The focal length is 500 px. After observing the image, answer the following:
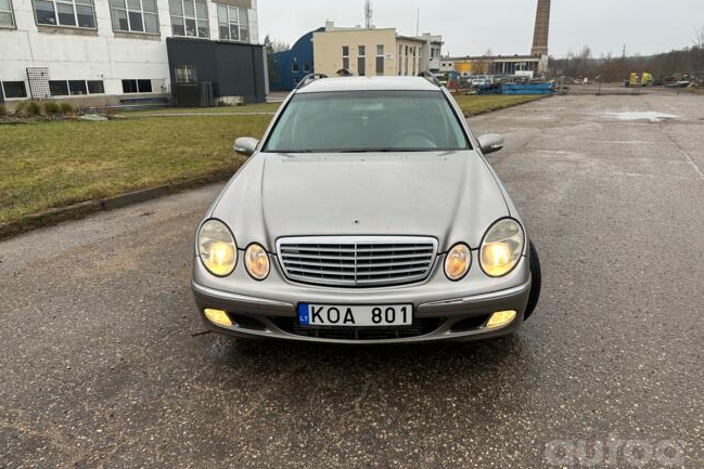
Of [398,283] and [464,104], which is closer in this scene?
[398,283]

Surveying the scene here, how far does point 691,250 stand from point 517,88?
145 ft

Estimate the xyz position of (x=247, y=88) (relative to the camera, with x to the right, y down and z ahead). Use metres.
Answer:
(-6.87, -9.66, 33.37)

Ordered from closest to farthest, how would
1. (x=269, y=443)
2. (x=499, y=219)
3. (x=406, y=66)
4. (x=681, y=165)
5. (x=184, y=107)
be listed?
(x=269, y=443) < (x=499, y=219) < (x=681, y=165) < (x=184, y=107) < (x=406, y=66)

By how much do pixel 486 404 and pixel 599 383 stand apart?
0.65 m

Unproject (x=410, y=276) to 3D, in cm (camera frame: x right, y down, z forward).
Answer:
(28, 20, 243)

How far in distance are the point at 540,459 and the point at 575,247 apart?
10.0ft

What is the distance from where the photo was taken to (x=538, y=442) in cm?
220

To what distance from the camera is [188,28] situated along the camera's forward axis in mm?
30251

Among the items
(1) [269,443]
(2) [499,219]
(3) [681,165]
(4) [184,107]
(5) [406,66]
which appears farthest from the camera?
(5) [406,66]

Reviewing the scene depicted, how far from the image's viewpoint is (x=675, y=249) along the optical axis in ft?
15.3

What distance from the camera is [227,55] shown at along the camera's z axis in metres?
31.4

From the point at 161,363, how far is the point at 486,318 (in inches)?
71.5

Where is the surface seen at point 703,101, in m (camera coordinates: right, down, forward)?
(23.07, -8.75, 32.95)

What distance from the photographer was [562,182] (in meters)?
7.76

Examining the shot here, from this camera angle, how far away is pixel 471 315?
242 centimetres

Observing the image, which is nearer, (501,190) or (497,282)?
(497,282)

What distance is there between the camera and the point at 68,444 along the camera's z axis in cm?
223

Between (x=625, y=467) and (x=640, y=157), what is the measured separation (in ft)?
31.6

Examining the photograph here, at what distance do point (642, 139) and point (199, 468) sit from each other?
14165 mm

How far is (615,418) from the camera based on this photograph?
234cm

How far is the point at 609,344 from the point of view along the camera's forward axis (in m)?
2.99

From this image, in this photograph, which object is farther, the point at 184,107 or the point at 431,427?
the point at 184,107
